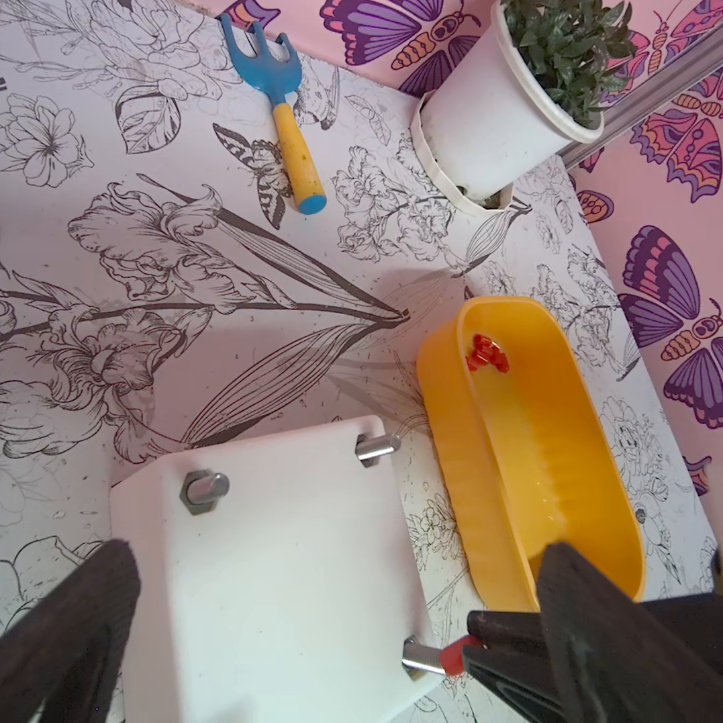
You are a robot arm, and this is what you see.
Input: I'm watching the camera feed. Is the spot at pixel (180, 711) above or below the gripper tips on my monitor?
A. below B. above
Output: A
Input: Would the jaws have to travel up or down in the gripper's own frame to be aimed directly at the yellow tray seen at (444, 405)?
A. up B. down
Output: B
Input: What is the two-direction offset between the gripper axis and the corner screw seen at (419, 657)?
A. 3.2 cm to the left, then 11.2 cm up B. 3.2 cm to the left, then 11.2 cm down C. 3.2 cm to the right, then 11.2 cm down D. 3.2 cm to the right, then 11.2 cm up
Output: C
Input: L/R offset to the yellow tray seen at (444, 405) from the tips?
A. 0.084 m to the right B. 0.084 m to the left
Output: A
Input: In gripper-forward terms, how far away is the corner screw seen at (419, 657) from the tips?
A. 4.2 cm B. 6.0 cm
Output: A
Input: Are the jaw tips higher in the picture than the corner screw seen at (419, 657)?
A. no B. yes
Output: B
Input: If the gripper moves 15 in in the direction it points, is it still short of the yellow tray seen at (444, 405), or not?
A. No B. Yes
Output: A
